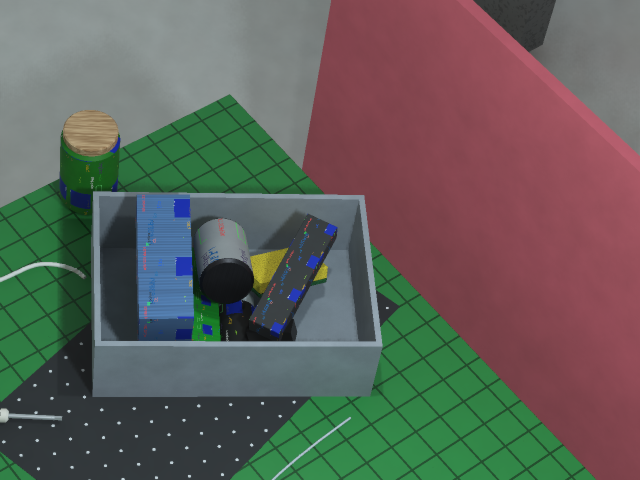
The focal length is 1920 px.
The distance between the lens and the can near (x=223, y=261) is 256 cm.
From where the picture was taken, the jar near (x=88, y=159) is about 268 cm away.
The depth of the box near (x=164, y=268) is 255 cm.
